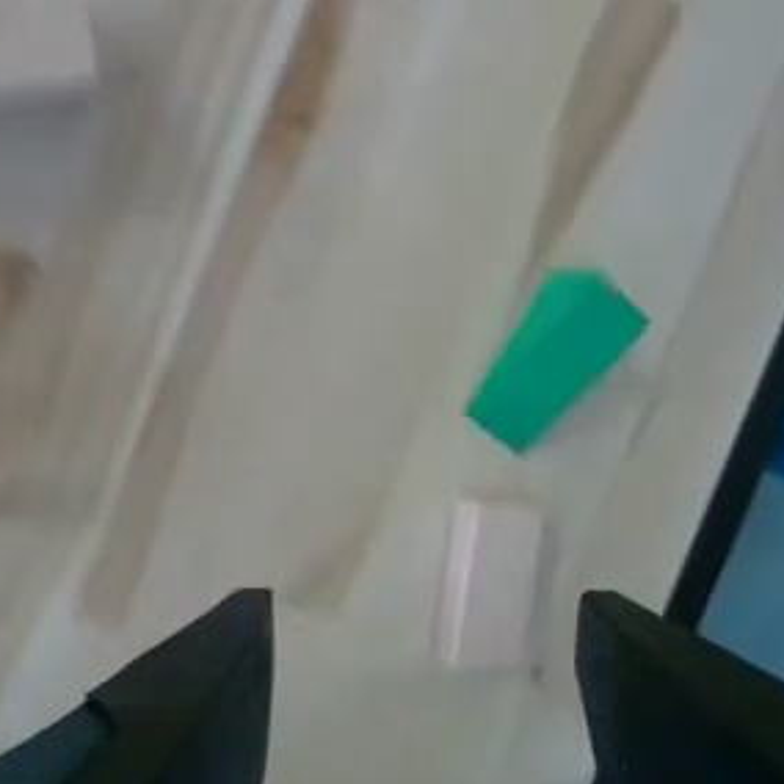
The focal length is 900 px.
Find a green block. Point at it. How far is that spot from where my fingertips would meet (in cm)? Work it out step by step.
Where the fingertips would meet: pixel (442, 637), depth ≈ 11.0 cm
Green block: pixel (556, 360), depth ≈ 31.6 cm
Ahead = object depth − fingertip depth = 31.6 − 11.0 = 20.6 cm
Right of the fingertips ≈ 5.9 cm
Down from the fingertips ≈ -6.2 cm
Total distance = √(ahead² + right² + down²) = √(20.6² + 5.9² + (-6.2)²) = 22.3 cm
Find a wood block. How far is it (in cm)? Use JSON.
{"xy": [492, 575], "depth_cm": 34.5}
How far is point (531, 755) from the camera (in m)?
0.374
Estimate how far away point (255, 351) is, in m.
0.290
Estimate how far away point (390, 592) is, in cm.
32.9
